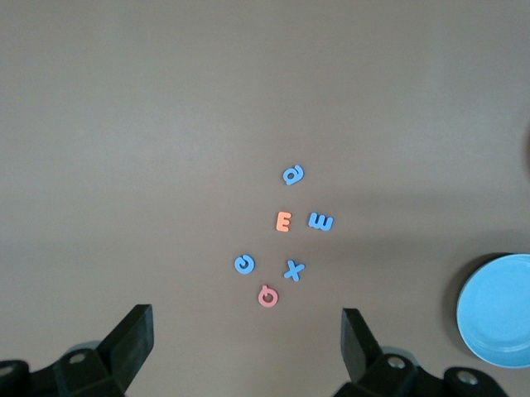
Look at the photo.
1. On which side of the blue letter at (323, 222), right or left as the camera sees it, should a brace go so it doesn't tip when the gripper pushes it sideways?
right
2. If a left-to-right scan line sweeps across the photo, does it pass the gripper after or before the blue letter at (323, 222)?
before
